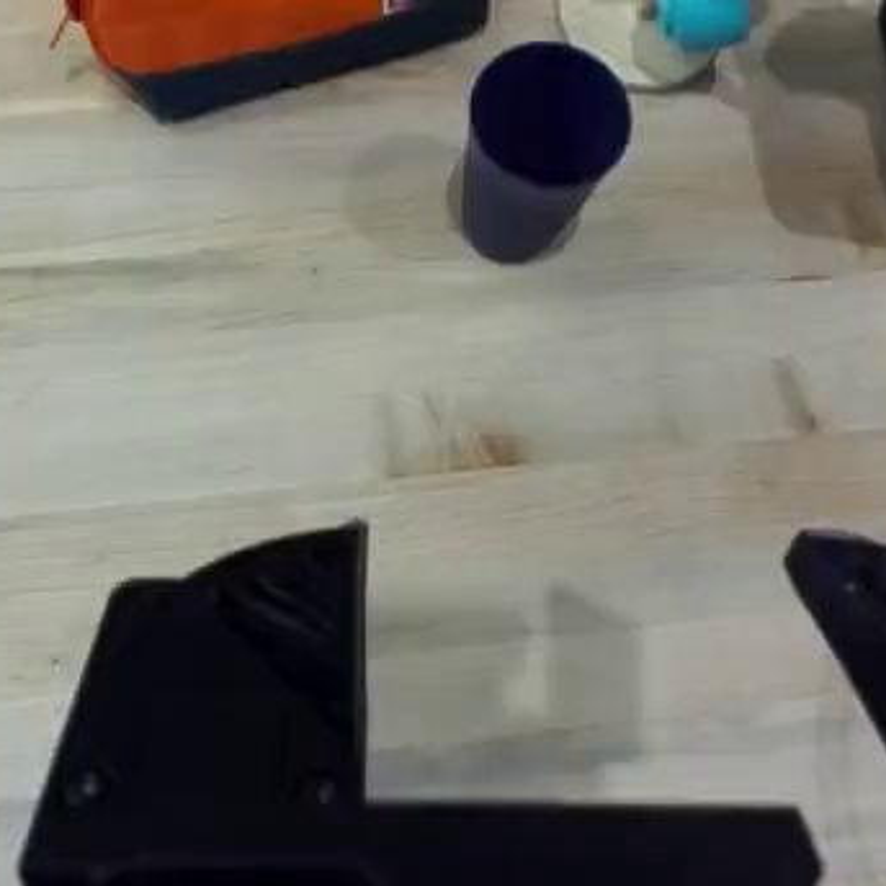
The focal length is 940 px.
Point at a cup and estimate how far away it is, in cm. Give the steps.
Pixel: (547, 150)
Edges: (465, 238), (591, 56)
Size in the image = sqrt((591 - 465)^2 + (238 - 56)^2) = 221 px
Real size: about 11.1 cm
Distance from the camera = focal length * real size / size in the image = 940 * 11.1 / 221 = 47.2 cm
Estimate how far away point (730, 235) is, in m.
0.536
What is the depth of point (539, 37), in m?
0.558
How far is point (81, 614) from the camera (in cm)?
47.6
